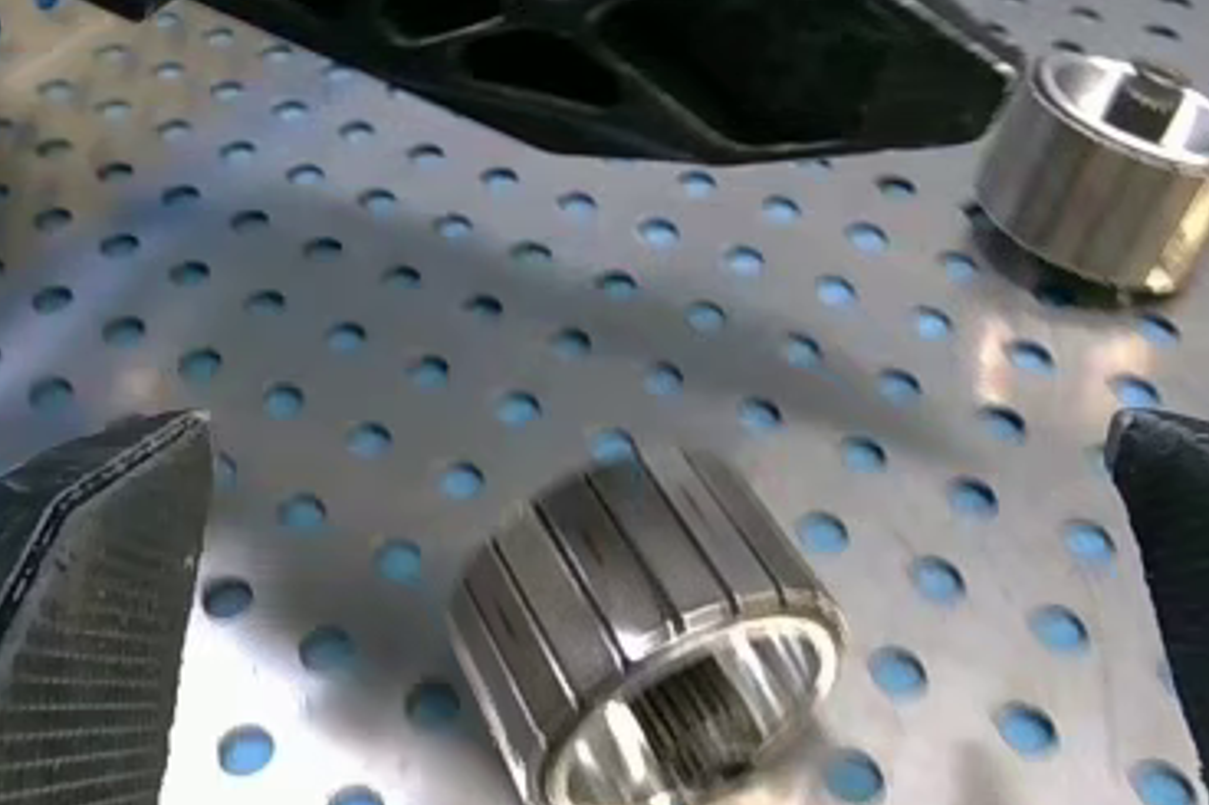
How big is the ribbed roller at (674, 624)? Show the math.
True span ≈ 3.4 cm
Opposite edges: (487, 718), (801, 561)
Span in the image = √((801 - 487)² + (718 - 561)²) = 351 px
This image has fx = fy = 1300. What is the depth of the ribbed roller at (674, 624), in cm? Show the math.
Distance from the camera = focal length × true span / span in the image = 1300 × 3.4 / 351 = 12.6 cm
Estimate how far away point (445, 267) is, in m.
0.212
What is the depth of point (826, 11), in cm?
8.7
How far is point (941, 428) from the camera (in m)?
0.185
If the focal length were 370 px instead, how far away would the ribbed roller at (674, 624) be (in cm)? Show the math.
Distance from the camera = focal length × true span / span in the image = 370 × 3.4 / 351 = 3.6 cm
